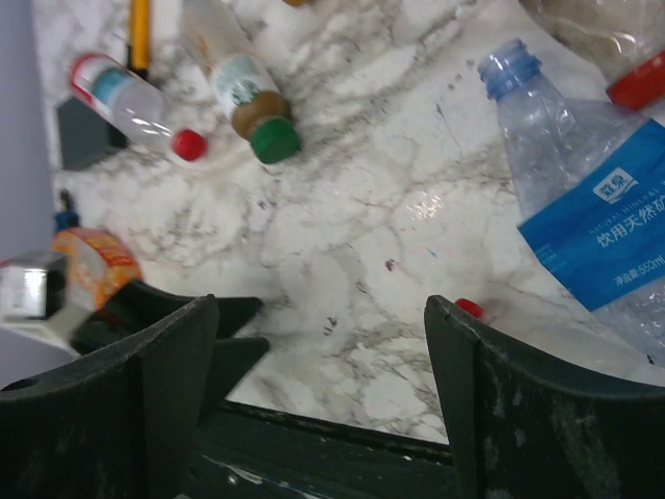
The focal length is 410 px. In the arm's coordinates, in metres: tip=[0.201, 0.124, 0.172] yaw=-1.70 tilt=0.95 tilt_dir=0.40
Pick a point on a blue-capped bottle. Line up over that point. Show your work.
Blue-capped bottle: pixel (585, 158)
Where the gripper would land: (468, 260)
Gap right in the image ≈ 0.073 m
Gap up in the image ≈ 0.061 m
Image right, in the arm's axes = (cos(yaw), sin(yaw)) = (cos(-1.70), sin(-1.70)) = (-0.129, -0.992)
Image up, in the arm's axes = (-sin(yaw), cos(yaw)) = (0.992, -0.129)
Move = gap right × image right + gap up × image up = 0.073 × (-0.129, -0.992) + 0.061 × (0.992, -0.129) = (0.051, -0.080) m
Goal = tip + move = (0.201, 0.124) + (0.051, -0.080) = (0.252, 0.044) m
Length of the move = √(0.051² + (-0.080)²) = 0.095 m
Lined up before moving (within 0.02 m)? 0.095 ≥ 0.02, so no
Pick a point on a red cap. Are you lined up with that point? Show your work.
Red cap: pixel (190, 145)
Where the gripper would land: (468, 260)
Gap right in the image ≈ -0.281 m
Gap up in the image ≈ 0.110 m
Image right, in the arm's axes = (cos(yaw), sin(yaw)) = (cos(-1.70), sin(-1.70)) = (-0.129, -0.992)
Image up, in the arm's axes = (-sin(yaw), cos(yaw)) = (0.992, -0.129)
Move = gap right × image right + gap up × image up = -0.281 × (-0.129, -0.992) + 0.110 × (0.992, -0.129) = (0.145, 0.265) m
Goal = tip + move = (0.201, 0.124) + (0.145, 0.265) = (0.346, 0.389) m
Length of the move = √(0.145² + 0.265²) = 0.302 m
Lined up (within 0.02 m)? 0.302 ≥ 0.02, so no
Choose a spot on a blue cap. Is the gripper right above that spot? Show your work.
Blue cap: pixel (511, 67)
Where the gripper would land: (468, 260)
Gap right in the image ≈ 0.033 m
Gap up in the image ≈ 0.117 m
Image right, in the arm's axes = (cos(yaw), sin(yaw)) = (cos(-1.70), sin(-1.70)) = (-0.129, -0.992)
Image up, in the arm's axes = (-sin(yaw), cos(yaw)) = (0.992, -0.129)
Move = gap right × image right + gap up × image up = 0.033 × (-0.129, -0.992) + 0.117 × (0.992, -0.129) = (0.112, -0.048) m
Goal = tip + move = (0.201, 0.124) + (0.112, -0.048) = (0.313, 0.076) m
Length of the move = √(0.112² + (-0.048)²) = 0.122 m
Lined up (within 0.02 m)? 0.122 ≥ 0.02, so no
